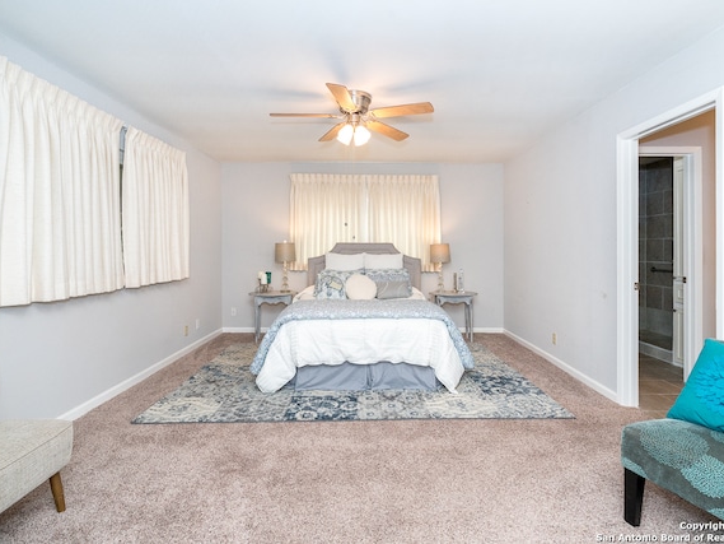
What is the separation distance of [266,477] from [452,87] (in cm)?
292

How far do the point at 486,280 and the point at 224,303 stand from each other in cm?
382

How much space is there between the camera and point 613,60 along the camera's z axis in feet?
8.62

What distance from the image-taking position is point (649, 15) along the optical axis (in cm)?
213

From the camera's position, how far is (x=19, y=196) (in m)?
2.21

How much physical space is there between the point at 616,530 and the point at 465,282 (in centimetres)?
425

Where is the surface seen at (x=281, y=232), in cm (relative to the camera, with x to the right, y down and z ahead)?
(-116, -57, 565)

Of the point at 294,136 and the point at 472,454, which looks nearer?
the point at 472,454

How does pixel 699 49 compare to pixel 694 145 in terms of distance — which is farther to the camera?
pixel 694 145

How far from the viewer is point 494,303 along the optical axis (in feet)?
19.1

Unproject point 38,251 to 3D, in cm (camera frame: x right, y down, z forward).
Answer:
(-198, -12, 237)

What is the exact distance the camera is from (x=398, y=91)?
3.06 m

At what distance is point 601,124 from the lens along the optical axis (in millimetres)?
3322

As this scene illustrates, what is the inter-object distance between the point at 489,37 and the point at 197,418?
3.08 meters

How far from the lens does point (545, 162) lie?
4.35m

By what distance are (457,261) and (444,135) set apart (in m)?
2.05

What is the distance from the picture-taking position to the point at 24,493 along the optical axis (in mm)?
1479

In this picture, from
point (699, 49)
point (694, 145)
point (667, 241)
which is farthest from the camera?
point (667, 241)

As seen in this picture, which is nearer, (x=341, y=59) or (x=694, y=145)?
(x=341, y=59)

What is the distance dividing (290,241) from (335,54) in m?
3.28

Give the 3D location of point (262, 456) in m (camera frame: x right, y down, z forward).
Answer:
(-0.57, 1.05, 2.24)

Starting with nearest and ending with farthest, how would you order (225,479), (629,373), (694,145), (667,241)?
1. (225,479)
2. (629,373)
3. (694,145)
4. (667,241)

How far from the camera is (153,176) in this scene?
3678 millimetres
